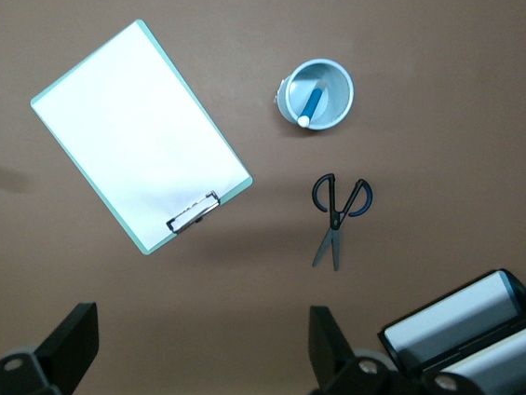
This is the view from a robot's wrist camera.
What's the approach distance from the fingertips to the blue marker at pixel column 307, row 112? 13in
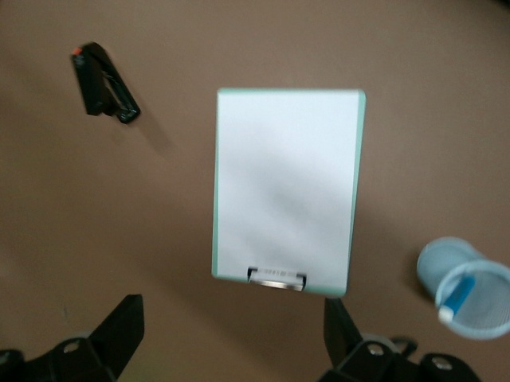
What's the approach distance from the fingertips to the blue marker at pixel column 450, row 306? 7in
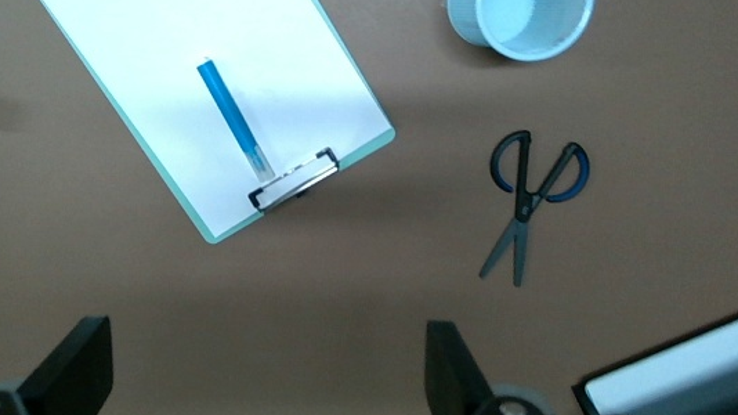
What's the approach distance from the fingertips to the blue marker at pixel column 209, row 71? 14in
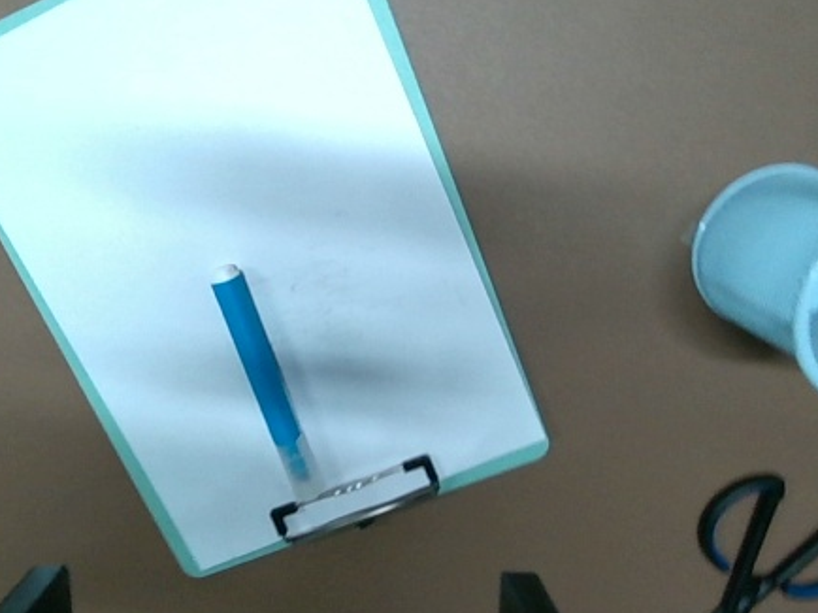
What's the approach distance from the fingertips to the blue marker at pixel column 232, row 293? 8in
